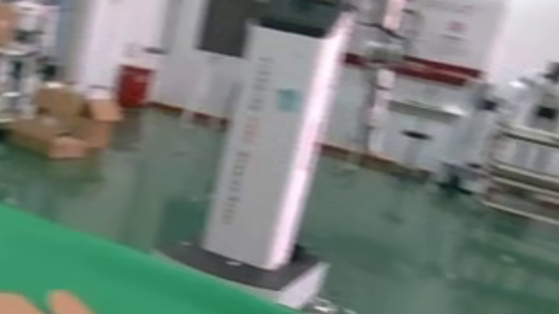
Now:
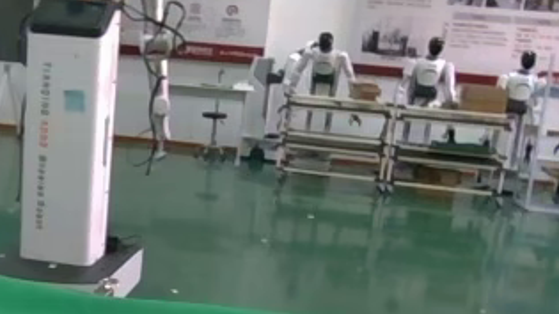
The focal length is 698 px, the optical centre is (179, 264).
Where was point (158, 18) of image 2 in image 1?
[388, 25]
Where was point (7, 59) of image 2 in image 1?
[217, 51]
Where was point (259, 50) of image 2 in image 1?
[477, 73]
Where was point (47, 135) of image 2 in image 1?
[253, 132]
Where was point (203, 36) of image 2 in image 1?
[418, 51]
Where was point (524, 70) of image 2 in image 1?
out of view
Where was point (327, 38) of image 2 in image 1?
out of view
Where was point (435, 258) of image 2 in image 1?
out of view
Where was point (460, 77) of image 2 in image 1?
out of view
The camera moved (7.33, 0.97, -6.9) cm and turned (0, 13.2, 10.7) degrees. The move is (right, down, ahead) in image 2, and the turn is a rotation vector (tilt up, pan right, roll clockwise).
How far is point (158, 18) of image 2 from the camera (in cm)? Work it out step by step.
In image 1: (388, 25)
Lens distortion: small
Without the rotation = (388, 25) rotated by (0, -13.2, -10.7) degrees = (177, 14)
Parallax in x = 177 − 158 = 19 px
Pixels from centre = 177 − 179 = -2 px
Depth = (focal length × move right − pixels from centre × move ahead) / parallax = (698 × 7.33 − (-2) × (-6.9)) / 19 = (5116.34 − 13.8) / 19 = 5102.54 / 19 = 268.6 cm
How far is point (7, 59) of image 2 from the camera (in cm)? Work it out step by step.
In image 1: (217, 51)
Lens distortion: small
Without the rotation = (217, 51) rotated by (0, -13.2, -10.7) degrees = (14, 58)
Parallax in x = 14 − 7 = 7 px, too small to triangulate
Depth ≈ 640.4 cm
